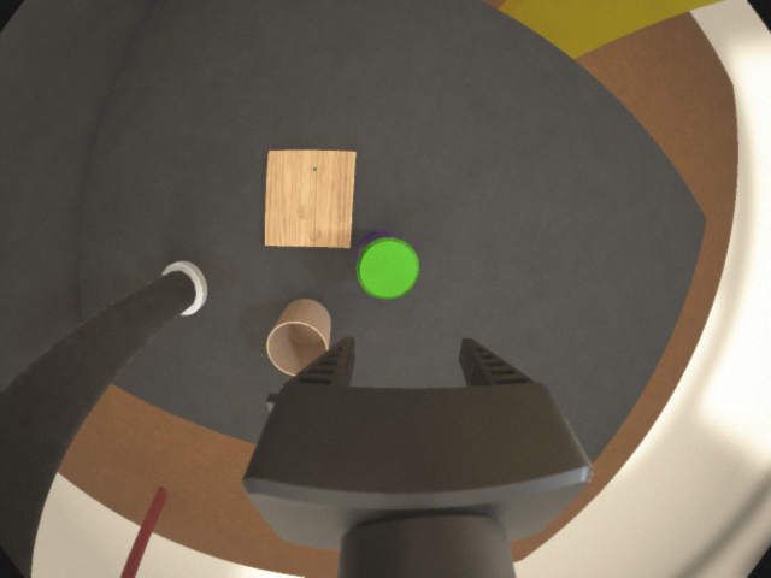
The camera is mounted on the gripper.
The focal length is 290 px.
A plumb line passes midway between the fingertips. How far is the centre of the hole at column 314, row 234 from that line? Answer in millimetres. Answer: 90 millimetres
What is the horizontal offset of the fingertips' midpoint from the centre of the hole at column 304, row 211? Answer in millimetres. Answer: 119 millimetres
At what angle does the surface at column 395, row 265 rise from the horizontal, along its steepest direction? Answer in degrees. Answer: 0°
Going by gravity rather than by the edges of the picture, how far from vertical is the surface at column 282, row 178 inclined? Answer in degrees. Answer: 90°
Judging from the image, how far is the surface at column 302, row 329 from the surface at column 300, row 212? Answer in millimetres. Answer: 186 millimetres
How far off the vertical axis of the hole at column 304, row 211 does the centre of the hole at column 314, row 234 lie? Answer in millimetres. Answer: 37 millimetres
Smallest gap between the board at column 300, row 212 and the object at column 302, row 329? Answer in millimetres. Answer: 84 millimetres
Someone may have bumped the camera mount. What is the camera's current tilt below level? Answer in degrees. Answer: 72°
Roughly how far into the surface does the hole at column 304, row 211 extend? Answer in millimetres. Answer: 4 millimetres
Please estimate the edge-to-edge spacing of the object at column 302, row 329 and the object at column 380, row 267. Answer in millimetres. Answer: 82 millimetres
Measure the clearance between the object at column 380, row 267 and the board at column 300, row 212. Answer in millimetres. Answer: 8 millimetres
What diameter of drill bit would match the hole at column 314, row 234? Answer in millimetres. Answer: 18 millimetres
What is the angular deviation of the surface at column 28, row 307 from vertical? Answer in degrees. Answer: 0°
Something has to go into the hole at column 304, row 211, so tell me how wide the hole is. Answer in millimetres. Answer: 22 millimetres
